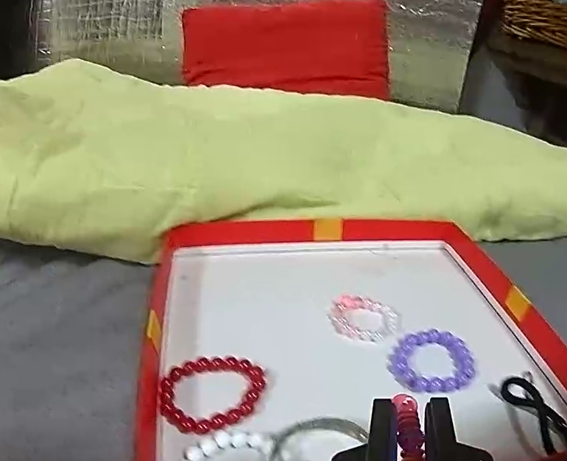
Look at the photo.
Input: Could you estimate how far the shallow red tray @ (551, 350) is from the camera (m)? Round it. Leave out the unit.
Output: 0.26
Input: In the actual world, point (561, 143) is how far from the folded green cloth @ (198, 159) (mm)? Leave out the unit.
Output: 990
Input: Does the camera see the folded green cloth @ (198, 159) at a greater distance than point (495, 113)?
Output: nope
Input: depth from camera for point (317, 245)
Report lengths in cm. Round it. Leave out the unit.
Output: 40
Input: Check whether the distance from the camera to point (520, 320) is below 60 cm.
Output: yep
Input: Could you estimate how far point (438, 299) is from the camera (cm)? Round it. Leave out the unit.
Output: 34
